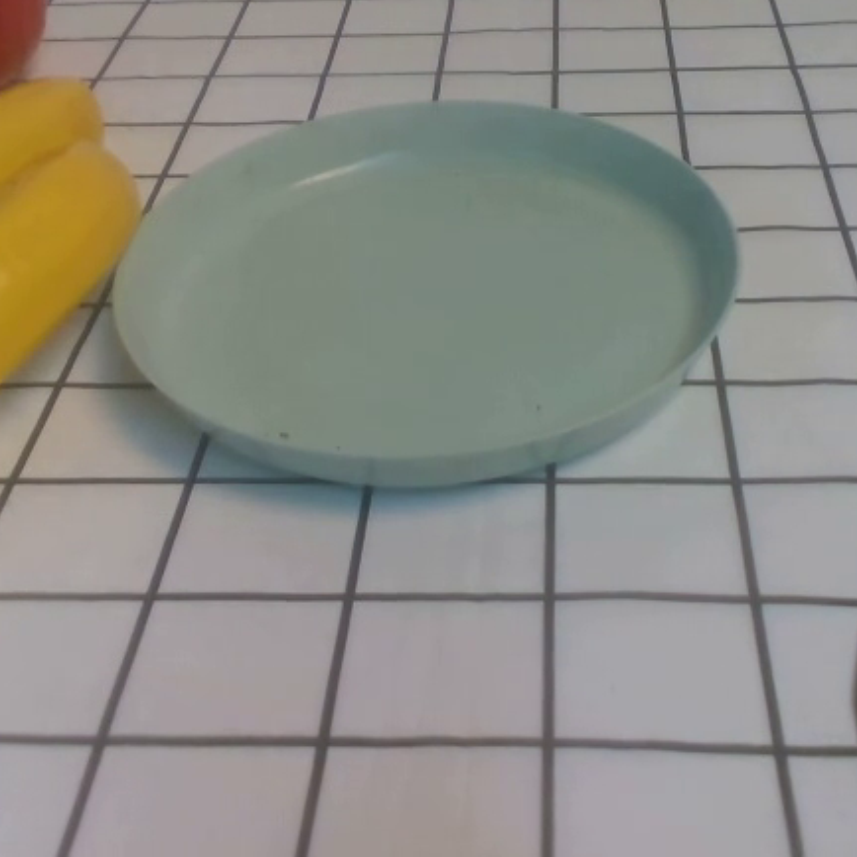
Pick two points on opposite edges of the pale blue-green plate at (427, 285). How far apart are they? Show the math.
Physical size ≈ 18.9 cm
Edges: (111, 295), (733, 295)
Size in the image = 733 - 111 = 622 px
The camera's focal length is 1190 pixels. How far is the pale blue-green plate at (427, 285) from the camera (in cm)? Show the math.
Depth = focal length * physical size / size in the image = 1190 * 18.9 / 622 = 36.2 cm
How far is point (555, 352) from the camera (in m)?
0.36
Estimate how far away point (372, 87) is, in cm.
51.1
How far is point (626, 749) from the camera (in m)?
0.27
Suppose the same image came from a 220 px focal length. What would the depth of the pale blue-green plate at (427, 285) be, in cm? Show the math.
Depth = focal length * physical size / size in the image = 220 * 18.9 / 622 = 6.7 cm
